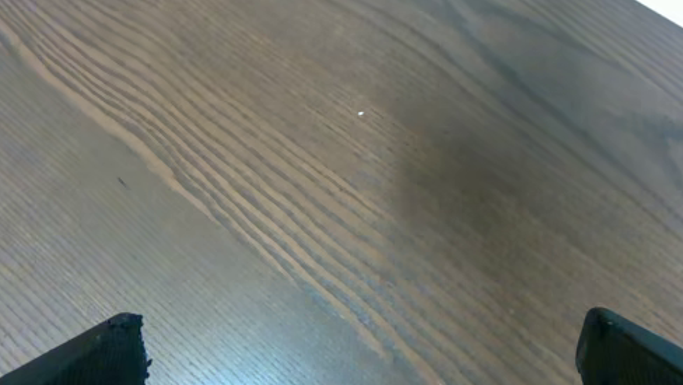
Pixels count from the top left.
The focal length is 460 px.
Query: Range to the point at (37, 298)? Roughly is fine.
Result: Roughly 320 mm.
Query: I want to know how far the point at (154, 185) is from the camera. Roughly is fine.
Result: Roughly 337 mm from the viewpoint.
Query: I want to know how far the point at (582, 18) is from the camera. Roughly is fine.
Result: 363 mm from the camera.
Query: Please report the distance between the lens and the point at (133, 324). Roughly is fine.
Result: The camera is 95 mm from the point at (133, 324).
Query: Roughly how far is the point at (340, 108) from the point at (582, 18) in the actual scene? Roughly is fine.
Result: Best guess: 215 mm.
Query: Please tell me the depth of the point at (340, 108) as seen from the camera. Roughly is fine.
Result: The point at (340, 108) sits about 348 mm away.
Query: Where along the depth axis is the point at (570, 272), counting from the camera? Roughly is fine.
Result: Roughly 316 mm.
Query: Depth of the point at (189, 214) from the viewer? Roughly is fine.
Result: It's roughly 332 mm from the lens.
